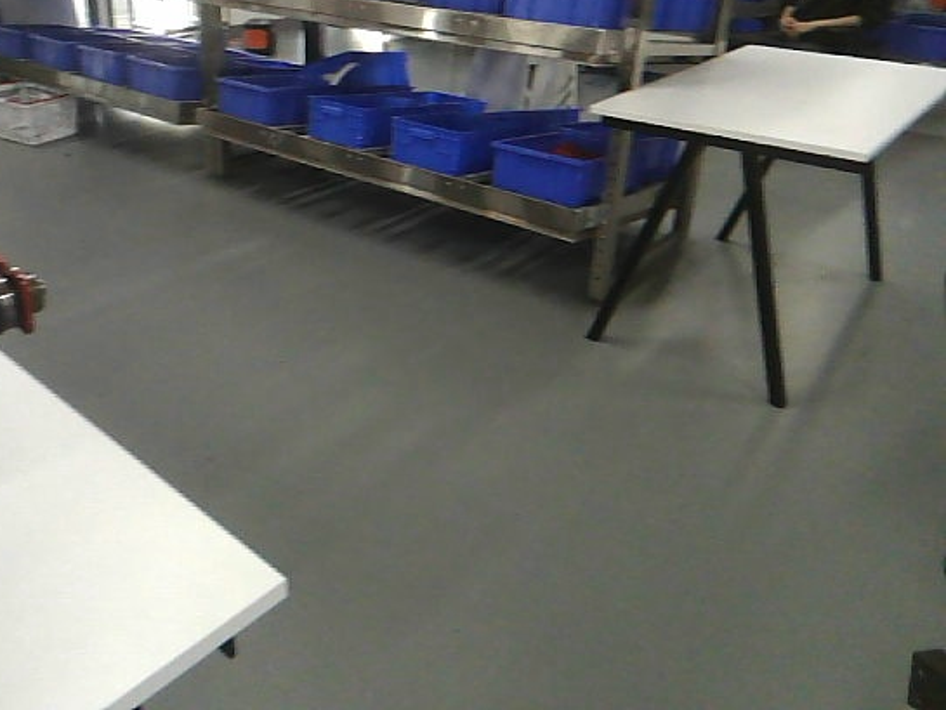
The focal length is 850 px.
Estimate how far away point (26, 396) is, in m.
1.04
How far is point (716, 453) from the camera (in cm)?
220.9
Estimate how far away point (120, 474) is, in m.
0.91
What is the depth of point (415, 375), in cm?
246.5
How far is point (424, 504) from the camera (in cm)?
195.2
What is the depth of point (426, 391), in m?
2.44
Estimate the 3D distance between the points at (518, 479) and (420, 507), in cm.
25.6
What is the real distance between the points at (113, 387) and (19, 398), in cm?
11.2
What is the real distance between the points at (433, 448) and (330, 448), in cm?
25.7
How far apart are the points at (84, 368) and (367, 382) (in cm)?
130.5
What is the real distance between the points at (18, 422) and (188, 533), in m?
0.31
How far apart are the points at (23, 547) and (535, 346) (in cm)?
193.9
